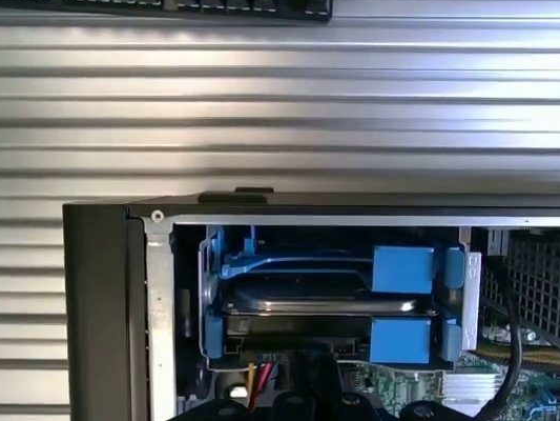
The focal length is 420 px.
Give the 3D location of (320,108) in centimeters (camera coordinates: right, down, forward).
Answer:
(3.3, -8.1, 33.1)

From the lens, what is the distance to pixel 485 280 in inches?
10.84

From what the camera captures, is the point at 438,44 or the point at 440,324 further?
the point at 438,44

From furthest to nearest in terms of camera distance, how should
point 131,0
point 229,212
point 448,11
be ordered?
point 448,11
point 131,0
point 229,212

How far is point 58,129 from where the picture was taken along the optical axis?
331 mm

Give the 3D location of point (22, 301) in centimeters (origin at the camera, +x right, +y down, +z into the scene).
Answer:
(-21.5, 7.6, 34.2)

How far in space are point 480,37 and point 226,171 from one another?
22.9cm

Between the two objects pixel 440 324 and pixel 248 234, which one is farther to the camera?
pixel 248 234

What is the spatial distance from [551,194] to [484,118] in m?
0.084

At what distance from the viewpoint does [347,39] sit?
32.6cm

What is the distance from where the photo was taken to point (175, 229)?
0.169 metres

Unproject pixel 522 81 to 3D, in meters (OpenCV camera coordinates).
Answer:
(0.195, -0.103, 0.329)

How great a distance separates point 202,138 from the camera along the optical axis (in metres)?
0.333

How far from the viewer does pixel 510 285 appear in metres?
0.241

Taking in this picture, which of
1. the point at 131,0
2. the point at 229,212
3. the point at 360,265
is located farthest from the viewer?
the point at 131,0

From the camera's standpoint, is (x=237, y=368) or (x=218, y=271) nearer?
(x=237, y=368)

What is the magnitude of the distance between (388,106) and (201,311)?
23.1 centimetres

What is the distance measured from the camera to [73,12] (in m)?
0.320

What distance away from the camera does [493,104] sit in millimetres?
331

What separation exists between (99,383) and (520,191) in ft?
1.084

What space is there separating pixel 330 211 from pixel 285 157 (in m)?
0.175

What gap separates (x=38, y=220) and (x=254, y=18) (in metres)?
0.237

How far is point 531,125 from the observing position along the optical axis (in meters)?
0.332
